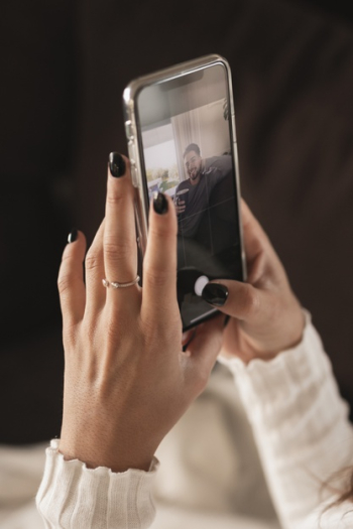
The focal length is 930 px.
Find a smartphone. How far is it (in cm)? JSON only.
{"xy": [190, 171], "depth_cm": 50.8}
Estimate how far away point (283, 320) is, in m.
0.616
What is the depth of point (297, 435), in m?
0.664
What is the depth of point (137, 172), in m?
0.476
